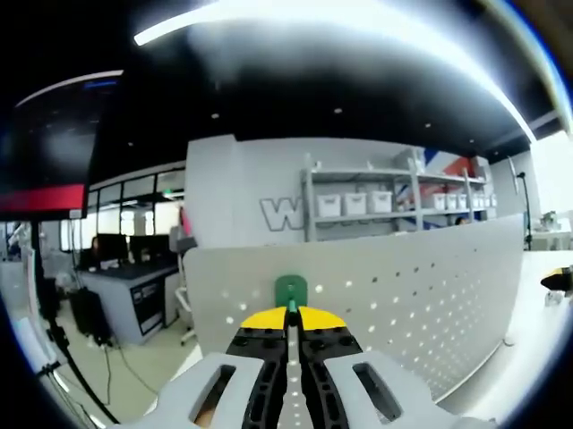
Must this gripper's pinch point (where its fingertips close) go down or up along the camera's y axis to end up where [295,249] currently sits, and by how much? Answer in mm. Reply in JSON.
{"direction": "up", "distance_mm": 26}

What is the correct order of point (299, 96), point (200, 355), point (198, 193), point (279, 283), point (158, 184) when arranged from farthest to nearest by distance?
1. point (158, 184)
2. point (198, 193)
3. point (299, 96)
4. point (200, 355)
5. point (279, 283)

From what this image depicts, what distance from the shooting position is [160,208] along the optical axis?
117.70 inches

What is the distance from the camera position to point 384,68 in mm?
1345

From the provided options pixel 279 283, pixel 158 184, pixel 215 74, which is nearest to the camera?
pixel 279 283

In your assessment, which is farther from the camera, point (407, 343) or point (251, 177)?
point (251, 177)

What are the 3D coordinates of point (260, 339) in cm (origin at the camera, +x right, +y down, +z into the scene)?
(-1.2, 5.1, 6.9)

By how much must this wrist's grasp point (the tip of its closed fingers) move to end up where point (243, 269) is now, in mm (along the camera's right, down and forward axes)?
(-34, -9, 22)

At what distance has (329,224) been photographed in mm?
2511

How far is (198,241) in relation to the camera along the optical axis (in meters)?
2.370

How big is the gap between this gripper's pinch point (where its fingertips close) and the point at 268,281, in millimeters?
27

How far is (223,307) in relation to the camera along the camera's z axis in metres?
0.143

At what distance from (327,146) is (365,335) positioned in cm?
293.9

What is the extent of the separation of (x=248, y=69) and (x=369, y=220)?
2457mm

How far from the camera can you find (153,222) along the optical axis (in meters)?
2.990

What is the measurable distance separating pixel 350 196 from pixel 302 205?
2.609 feet

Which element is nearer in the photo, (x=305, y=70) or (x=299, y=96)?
(x=305, y=70)

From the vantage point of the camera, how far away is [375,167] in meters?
2.773

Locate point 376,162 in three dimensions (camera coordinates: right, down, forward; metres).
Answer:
(1.425, -0.918, 2.779)

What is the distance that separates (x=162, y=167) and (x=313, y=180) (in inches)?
113.10

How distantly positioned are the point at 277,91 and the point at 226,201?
5.059 ft

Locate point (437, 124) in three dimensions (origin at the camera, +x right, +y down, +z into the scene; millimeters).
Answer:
(2427, -1537, 2117)

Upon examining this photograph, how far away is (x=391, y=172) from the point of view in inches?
87.76

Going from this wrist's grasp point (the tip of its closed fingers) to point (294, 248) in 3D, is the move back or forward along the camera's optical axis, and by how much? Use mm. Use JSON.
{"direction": "forward", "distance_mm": 25}

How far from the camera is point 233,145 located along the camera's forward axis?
2573 mm

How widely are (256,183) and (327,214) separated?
1.151 meters

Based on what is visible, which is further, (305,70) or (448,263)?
(305,70)
